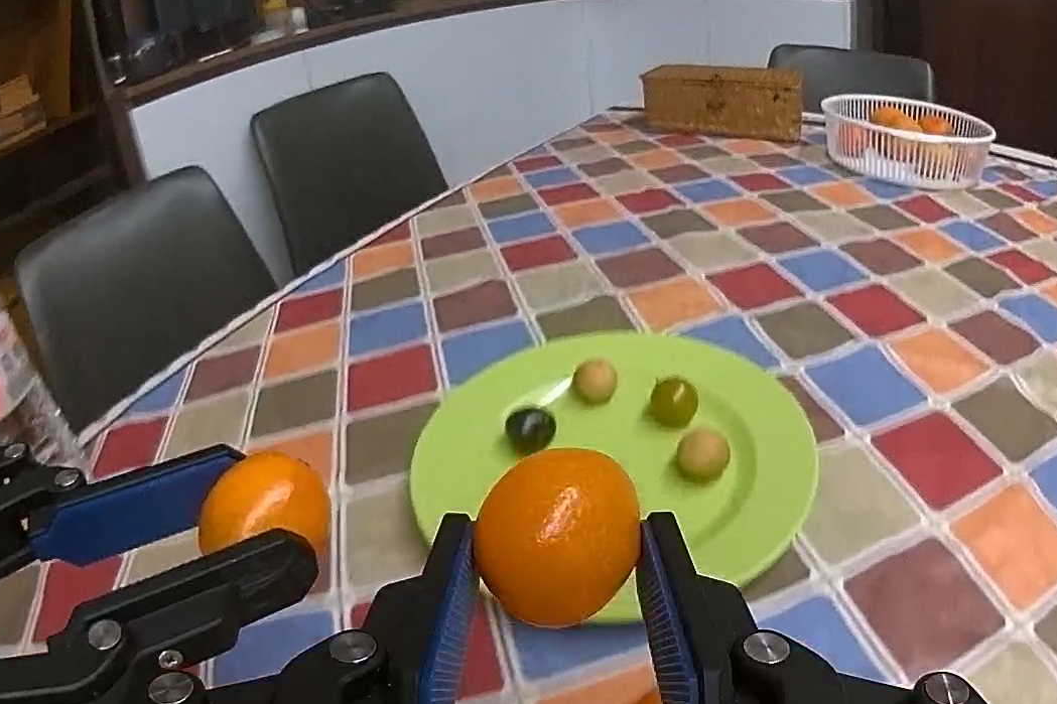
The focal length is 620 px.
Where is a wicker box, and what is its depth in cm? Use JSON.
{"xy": [685, 98], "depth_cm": 90.6}
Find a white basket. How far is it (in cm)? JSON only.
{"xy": [903, 157], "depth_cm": 68.5}
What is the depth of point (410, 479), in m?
0.32
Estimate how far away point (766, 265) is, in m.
0.53
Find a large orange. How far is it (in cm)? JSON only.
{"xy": [556, 525], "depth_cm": 10.7}
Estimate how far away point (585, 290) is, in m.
0.52
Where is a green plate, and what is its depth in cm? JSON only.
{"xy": [741, 521], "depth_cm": 28.5}
